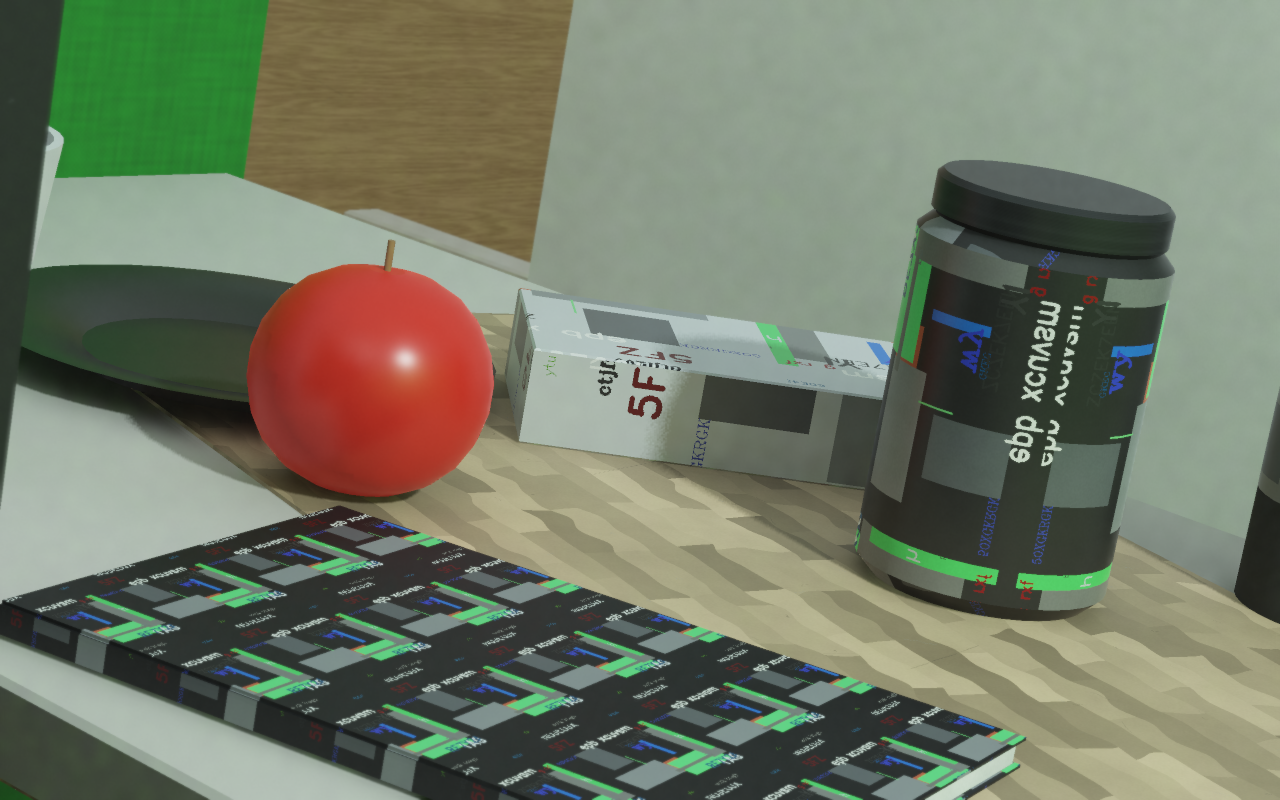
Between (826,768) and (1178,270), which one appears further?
(1178,270)

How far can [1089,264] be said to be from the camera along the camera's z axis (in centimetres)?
101.8

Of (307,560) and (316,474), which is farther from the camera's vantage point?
(316,474)

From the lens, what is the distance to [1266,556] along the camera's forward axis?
1.104 meters

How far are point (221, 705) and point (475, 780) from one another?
0.259 feet

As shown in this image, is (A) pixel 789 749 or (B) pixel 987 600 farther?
(B) pixel 987 600

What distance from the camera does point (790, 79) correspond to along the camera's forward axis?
1659 millimetres

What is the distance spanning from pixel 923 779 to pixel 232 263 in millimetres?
596

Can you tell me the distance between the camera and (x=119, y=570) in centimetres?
91.3

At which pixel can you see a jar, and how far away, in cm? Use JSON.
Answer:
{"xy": [1016, 390], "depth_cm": 102.4}

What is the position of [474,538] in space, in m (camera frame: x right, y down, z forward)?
(-0.054, 0.045, 1.036)

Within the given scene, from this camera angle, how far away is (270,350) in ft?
3.394

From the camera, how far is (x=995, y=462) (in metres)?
1.030

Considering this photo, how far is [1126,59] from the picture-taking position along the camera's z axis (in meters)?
1.527

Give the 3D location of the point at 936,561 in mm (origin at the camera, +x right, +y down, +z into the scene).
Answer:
(97, 53, 1043)

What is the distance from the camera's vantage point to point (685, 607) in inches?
39.46

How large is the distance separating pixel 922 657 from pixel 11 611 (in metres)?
0.289

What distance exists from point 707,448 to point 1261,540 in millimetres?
203
